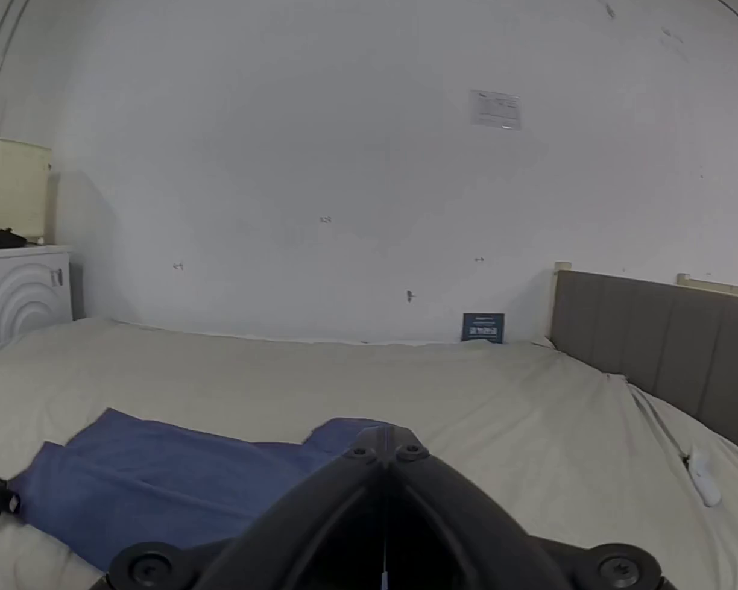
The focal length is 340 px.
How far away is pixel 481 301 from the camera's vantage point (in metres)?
1.33

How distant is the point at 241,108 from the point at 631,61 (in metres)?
1.91

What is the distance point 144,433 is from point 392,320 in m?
0.99

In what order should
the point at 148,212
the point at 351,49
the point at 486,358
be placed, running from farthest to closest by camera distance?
the point at 148,212, the point at 351,49, the point at 486,358

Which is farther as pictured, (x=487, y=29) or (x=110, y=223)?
(x=110, y=223)

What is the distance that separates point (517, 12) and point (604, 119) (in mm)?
647

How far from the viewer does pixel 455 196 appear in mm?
1272

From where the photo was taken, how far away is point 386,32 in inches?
46.37

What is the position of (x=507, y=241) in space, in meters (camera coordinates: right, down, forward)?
(0.558, -0.215, 1.289)

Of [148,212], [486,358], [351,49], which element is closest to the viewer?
[486,358]

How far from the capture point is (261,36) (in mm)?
1198

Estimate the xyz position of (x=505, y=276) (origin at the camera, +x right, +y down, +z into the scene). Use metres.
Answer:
(0.552, -0.074, 1.310)

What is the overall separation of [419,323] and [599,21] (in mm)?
1796

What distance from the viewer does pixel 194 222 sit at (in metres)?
1.32

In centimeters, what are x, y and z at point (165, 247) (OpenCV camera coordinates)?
(-90.6, -20.3, 134.4)

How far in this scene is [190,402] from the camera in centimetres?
68.1

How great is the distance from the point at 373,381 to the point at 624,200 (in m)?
1.36

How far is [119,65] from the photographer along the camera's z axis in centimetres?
122.6

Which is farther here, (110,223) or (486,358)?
(110,223)

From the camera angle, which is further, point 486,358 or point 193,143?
point 193,143

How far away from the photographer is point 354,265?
4.352ft

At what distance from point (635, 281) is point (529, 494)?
683 mm

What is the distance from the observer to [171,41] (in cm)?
120.6
